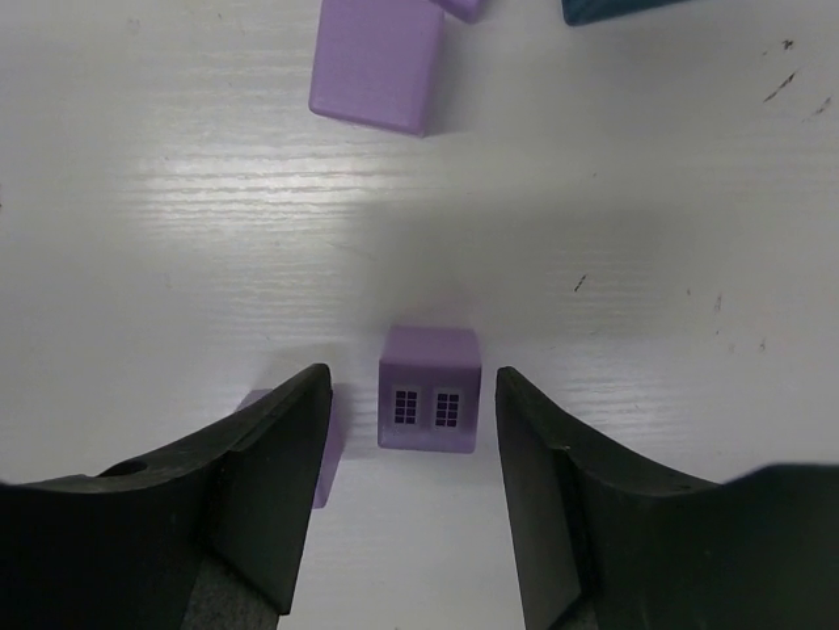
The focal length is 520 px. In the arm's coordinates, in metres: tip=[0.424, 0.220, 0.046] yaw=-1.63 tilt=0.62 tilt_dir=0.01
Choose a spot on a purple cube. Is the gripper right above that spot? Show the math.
Purple cube: pixel (336, 452)
Where the gripper would land: (410, 377)
Gap right in the image ≈ -0.028 m
Gap up in the image ≈ -0.037 m
Image right, in the arm's axes = (cos(yaw), sin(yaw)) = (cos(-1.63), sin(-1.63)) = (-0.059, -0.998)
Image up, in the arm's axes = (-sin(yaw), cos(yaw)) = (0.998, -0.059)
Move = gap right · image right + gap up · image up = -0.028 · (-0.059, -0.998) + (-0.037) · (0.998, -0.059) = (-0.035, 0.030) m
Target = tip + move = (0.424, 0.220) + (-0.035, 0.030) = (0.389, 0.250) m
Distance to move = √((-0.035)² + 0.030²) = 0.046 m
Lined up (within 0.02 m)? 0.046 ≥ 0.02, so no
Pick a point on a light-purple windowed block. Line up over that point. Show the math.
Light-purple windowed block: pixel (429, 366)
Where the gripper would land: (410, 377)
Gap right in the image ≈ 0.006 m
Gap up in the image ≈ 0.004 m
Image right, in the arm's axes = (cos(yaw), sin(yaw)) = (cos(-1.63), sin(-1.63)) = (-0.059, -0.998)
Image up, in the arm's axes = (-sin(yaw), cos(yaw)) = (0.998, -0.059)
Move = gap right · image right + gap up · image up = 0.006 · (-0.059, -0.998) + 0.004 · (0.998, -0.059) = (0.004, -0.006) m
Target = tip + move = (0.424, 0.220) + (0.004, -0.006) = (0.428, 0.214) m
Distance to move = √(0.004² + (-0.006)²) = 0.007 m
Lined up before the move (within 0.02 m)? 0.007 < 0.02, so yes
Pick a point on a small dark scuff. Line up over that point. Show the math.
Small dark scuff: pixel (793, 75)
Where the gripper would land: (410, 377)
Gap right in the image ≈ 0.111 m
Gap up in the image ≈ 0.086 m
Image right, in the arm's axes = (cos(yaw), sin(yaw)) = (cos(-1.63), sin(-1.63)) = (-0.059, -0.998)
Image up, in the arm's axes = (-sin(yaw), cos(yaw)) = (0.998, -0.059)
Move = gap right · image right + gap up · image up = 0.111 · (-0.059, -0.998) + 0.086 · (0.998, -0.059) = (0.079, -0.116) m
Target = tip + move = (0.424, 0.220) + (0.079, -0.116) = (0.503, 0.104) m
Distance to move = √(0.079² + (-0.116)²) = 0.140 m
Lined up before the move (within 0.02 m)? 0.140 ≥ 0.02, so no
